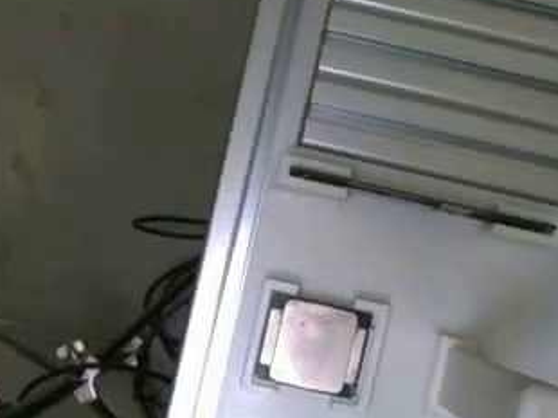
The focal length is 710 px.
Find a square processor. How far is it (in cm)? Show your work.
Location: (314, 346)
Edge pixels: (263, 335), (365, 356)
Apparent span = √((365 − 263)² + (356 − 335)²) = 104 px
Actual span ≈ 5.2 cm
Depth = focal length × actual span / apparent span = 710 × 5.2 / 104 = 35.5 cm
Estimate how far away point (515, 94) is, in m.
0.378
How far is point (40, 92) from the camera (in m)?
1.235
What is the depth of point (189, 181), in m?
1.216
